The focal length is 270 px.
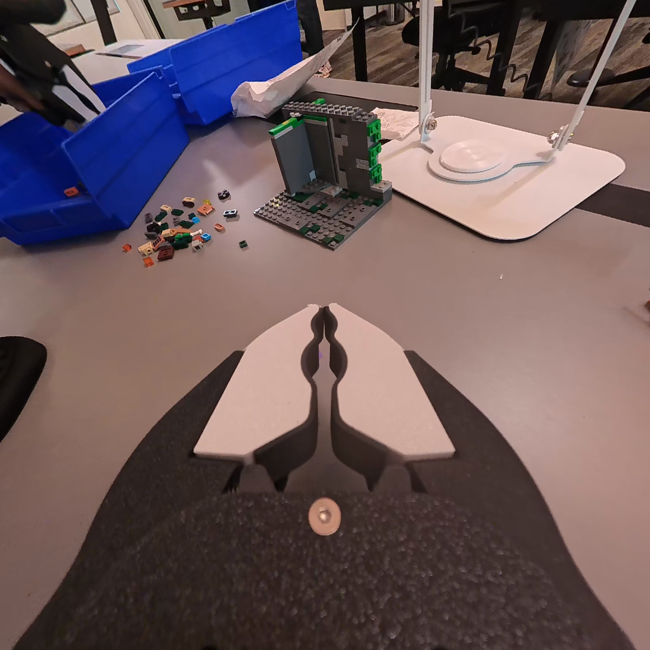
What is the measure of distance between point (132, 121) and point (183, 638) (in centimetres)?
52.0

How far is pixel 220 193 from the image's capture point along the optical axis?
0.364 metres

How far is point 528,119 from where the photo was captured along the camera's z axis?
332 millimetres

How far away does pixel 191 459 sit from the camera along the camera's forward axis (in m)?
0.063

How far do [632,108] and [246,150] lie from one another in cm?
228.2

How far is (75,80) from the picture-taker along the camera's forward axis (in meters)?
0.395

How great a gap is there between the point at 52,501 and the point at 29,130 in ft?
1.835

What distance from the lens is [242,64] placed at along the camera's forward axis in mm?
494

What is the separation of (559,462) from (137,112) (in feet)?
1.895

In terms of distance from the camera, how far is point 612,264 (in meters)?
0.197

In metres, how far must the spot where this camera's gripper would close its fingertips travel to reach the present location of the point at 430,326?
0.093

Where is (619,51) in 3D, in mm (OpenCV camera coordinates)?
(2112, -1966, 1959)

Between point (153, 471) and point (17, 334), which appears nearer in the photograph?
point (153, 471)

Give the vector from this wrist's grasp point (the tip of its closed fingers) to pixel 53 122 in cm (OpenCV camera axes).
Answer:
(-39.6, -28.7, 25.3)

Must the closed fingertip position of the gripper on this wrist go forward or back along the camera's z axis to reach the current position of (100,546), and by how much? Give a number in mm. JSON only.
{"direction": "back", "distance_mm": 95}

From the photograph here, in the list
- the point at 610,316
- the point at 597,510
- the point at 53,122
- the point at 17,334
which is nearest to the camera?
the point at 597,510

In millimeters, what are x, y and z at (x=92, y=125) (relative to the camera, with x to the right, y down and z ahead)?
(-264, -227, 310)

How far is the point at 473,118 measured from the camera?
1.176 ft

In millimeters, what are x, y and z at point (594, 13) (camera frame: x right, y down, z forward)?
(954, -1102, 963)

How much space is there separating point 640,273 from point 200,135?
651 millimetres

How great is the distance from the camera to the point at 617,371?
15.7 centimetres

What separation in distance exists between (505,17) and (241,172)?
1.802 m

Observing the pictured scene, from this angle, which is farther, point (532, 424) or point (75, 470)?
point (75, 470)

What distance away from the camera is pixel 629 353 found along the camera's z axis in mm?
161

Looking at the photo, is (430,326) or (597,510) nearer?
(597,510)

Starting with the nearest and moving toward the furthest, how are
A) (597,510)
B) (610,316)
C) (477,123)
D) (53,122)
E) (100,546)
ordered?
(100,546), (597,510), (610,316), (477,123), (53,122)

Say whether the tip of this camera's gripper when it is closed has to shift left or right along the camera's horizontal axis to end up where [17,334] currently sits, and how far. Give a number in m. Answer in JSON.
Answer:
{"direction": "left", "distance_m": 0.314}
